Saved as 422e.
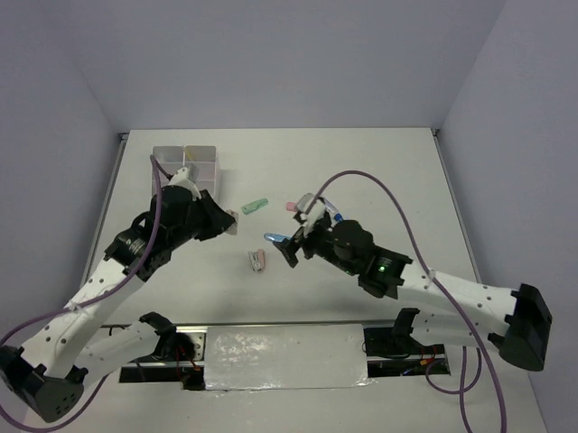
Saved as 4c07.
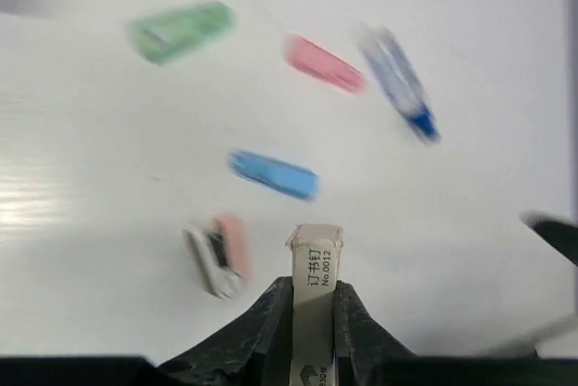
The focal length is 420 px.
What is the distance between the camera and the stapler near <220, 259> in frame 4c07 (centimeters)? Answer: 34.0
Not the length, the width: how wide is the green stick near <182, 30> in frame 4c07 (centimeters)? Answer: 3.4
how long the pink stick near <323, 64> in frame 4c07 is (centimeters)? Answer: 9.3
